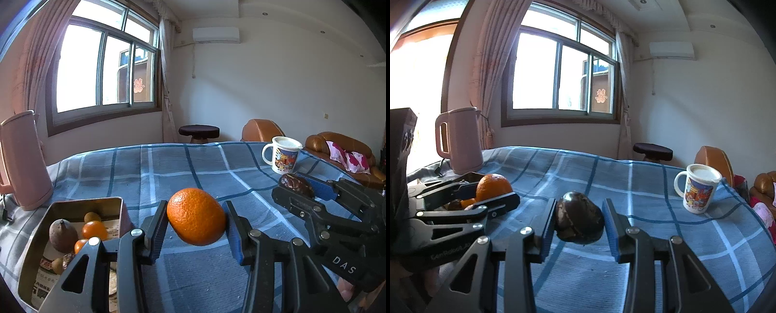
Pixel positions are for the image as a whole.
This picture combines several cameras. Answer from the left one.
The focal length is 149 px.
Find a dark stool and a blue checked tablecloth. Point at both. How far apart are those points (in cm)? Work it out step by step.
Dark stool: at (199, 132), depth ≈ 208.0 cm
Blue checked tablecloth: at (183, 173), depth ≈ 36.5 cm
Offset across the image ≈ 50.3 cm
Depth offset = 208.0 - 36.5 = 171.5 cm
Distance = √(offset across the image² + depth offset²) = √(50.3² + 171.5²) = 178.7 cm
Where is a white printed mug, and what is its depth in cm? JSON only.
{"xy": [282, 154], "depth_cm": 36.7}
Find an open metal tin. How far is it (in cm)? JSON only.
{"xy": [72, 205], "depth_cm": 18.2}
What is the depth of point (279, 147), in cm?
36.6
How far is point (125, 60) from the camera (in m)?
1.356
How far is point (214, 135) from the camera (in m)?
2.114
